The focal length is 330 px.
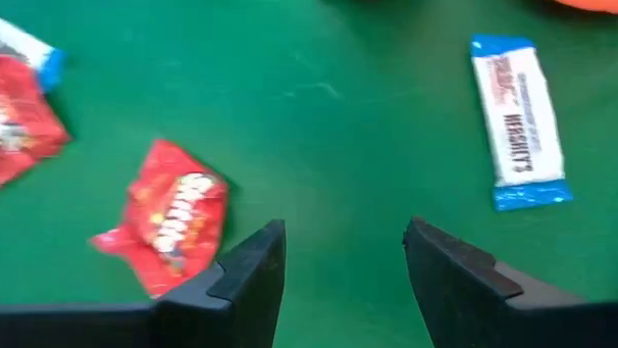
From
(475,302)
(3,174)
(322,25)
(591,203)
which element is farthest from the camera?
(3,174)

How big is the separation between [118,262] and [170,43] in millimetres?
148

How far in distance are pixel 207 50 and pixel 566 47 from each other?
0.703 ft

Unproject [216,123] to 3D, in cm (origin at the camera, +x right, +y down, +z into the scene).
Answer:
(-5.8, -3.2, 21.1)

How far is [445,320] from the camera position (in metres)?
0.078

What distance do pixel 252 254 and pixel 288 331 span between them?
4.83 inches

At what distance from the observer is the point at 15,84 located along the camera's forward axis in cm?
22.9

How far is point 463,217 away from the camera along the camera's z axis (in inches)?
6.81

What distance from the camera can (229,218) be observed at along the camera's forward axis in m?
0.198

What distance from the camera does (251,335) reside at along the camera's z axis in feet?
0.223

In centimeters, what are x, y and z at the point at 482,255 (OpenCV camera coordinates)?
(4.1, 1.9, 7.6)

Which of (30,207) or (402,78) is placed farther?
(30,207)

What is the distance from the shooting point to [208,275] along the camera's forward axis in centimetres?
6.9

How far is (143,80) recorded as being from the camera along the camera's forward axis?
0.227 m

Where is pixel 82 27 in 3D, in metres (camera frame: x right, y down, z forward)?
(-0.167, -0.108, 0.246)

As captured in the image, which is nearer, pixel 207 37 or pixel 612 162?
pixel 612 162

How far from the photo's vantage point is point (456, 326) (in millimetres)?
73

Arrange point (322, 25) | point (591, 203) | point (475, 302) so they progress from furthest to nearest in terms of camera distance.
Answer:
point (322, 25) > point (591, 203) > point (475, 302)

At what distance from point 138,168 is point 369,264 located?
158 millimetres

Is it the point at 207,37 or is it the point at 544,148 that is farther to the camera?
the point at 207,37

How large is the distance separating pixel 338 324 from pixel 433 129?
0.391 feet

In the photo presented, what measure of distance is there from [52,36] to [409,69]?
10.24 inches

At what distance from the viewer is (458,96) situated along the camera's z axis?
0.184 m
